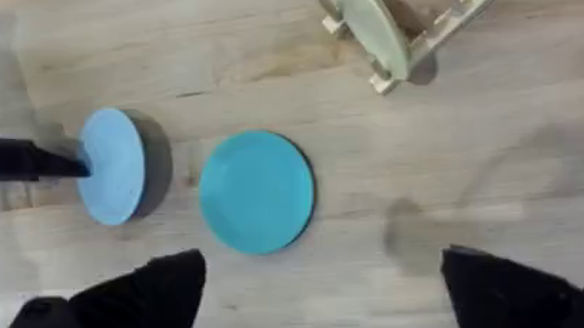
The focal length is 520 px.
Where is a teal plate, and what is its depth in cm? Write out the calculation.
Pixel: (258, 175)
Edges: (256, 131), (256, 252)
Apparent size = 252 - 131 = 121 px
Physical size ≈ 11.4 cm
Distance = focal length × physical size / apparent size = 520 × 11.4 / 121 = 49.0 cm
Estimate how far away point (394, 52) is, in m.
0.39
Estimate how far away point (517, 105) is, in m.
0.43
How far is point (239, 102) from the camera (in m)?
0.50
